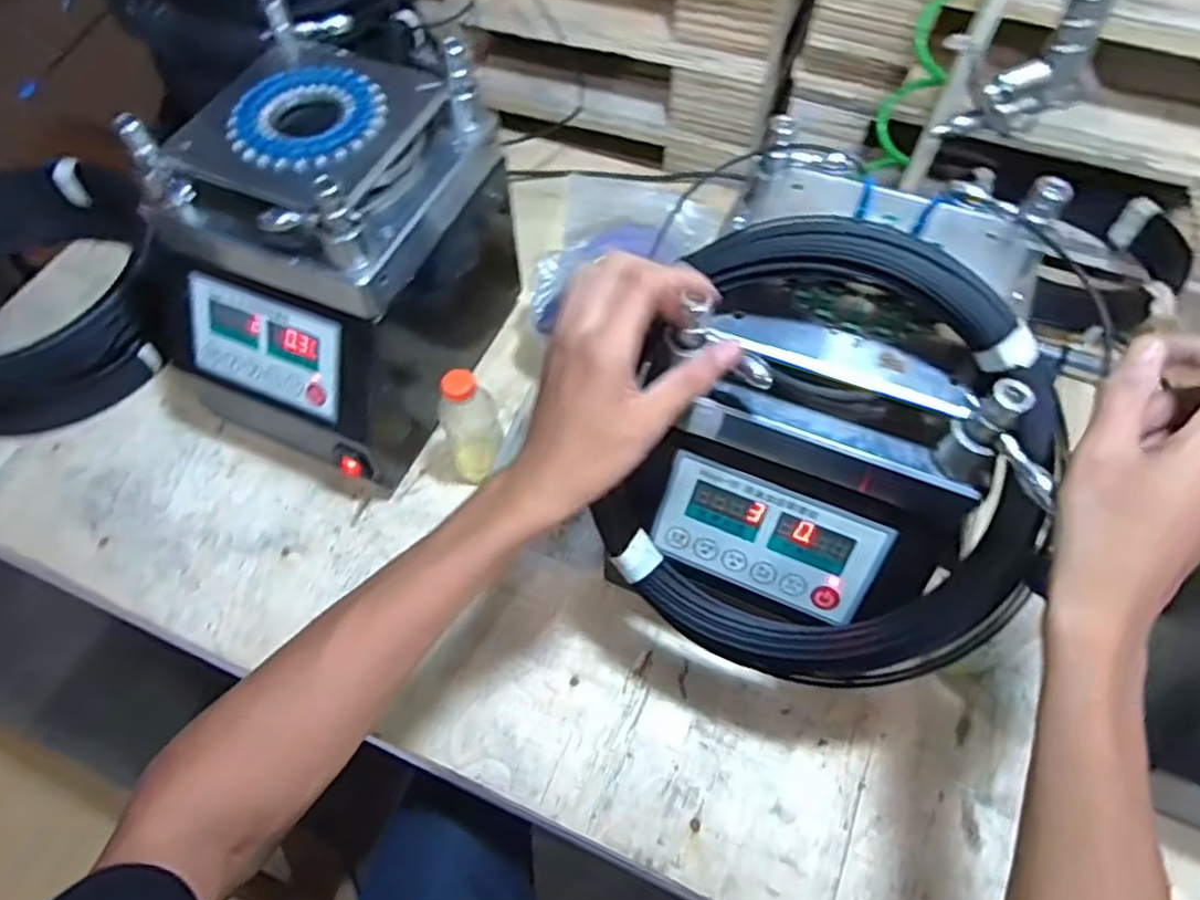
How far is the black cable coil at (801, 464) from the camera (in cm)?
46.0
